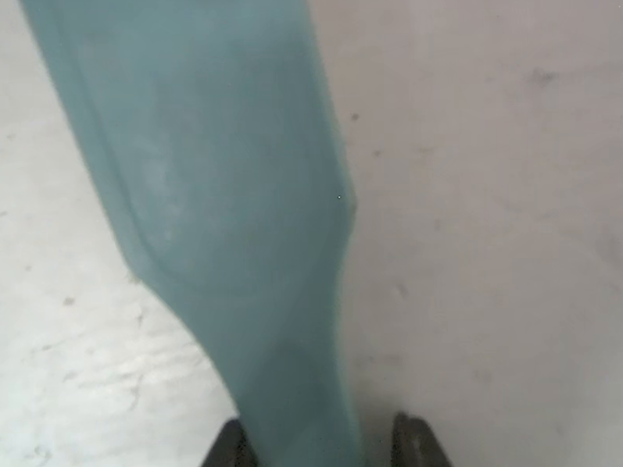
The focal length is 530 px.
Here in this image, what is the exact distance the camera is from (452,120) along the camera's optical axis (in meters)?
0.080

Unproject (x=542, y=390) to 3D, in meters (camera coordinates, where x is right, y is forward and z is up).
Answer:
(0.039, 0.095, -0.024)

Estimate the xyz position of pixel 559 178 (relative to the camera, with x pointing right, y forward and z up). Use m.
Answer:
(0.039, 0.082, 0.009)

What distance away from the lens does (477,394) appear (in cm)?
9.6

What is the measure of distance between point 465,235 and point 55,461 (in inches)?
3.39

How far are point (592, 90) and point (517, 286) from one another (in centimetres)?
3.1

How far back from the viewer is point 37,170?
0.087m

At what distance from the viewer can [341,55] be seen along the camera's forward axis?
78mm

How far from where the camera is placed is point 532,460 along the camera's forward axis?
0.326 ft

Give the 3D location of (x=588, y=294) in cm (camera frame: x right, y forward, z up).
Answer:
(4.5, 8.8, -0.9)

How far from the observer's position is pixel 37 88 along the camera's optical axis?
0.082m

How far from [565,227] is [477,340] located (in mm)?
23

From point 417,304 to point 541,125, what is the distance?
3.4cm

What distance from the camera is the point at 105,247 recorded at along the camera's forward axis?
91mm

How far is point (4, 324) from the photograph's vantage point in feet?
0.319

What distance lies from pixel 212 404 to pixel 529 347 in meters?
0.056

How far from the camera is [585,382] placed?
0.094 metres

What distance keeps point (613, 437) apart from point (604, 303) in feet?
0.078
